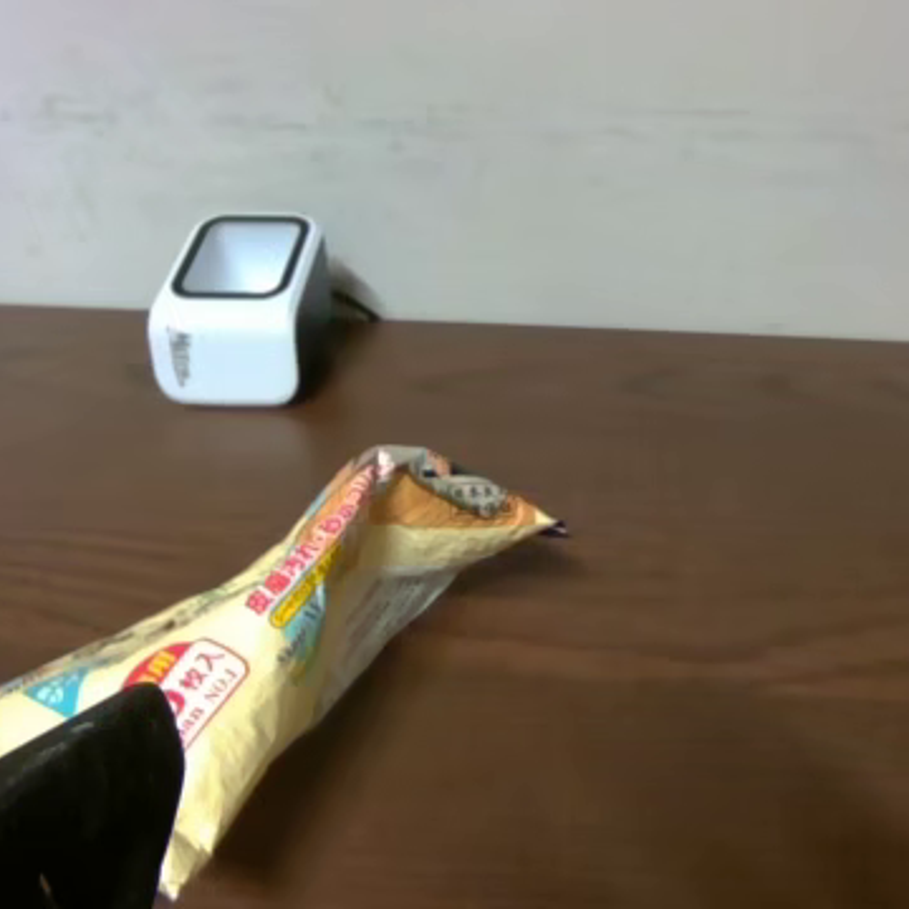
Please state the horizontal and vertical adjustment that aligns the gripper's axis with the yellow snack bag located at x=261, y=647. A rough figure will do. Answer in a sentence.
The in-plane displacement from the gripper axis to the yellow snack bag located at x=261, y=647 amounts to 9 cm left and 8 cm down.
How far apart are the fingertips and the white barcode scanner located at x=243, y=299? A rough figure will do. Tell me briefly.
roughly 45 cm
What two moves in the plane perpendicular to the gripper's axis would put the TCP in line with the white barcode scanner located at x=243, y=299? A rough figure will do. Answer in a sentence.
In the end effector's frame, pointing the fingers straight at the white barcode scanner located at x=243, y=299 calls for a shift of 20 cm left and 5 cm down.
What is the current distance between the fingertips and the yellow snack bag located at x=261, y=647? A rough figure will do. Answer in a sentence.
The fingertips are 17 cm from the yellow snack bag located at x=261, y=647.
